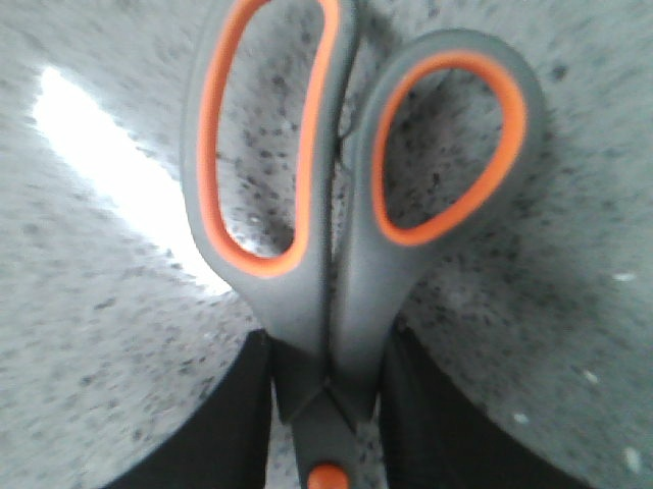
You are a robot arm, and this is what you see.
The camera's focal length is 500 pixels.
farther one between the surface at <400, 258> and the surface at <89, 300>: The surface at <89, 300>.
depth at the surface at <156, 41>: 14.7 centimetres.
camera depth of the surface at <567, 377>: 15.8 centimetres.
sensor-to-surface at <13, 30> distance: 14.6 centimetres.
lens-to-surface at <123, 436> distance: 15.6 centimetres.
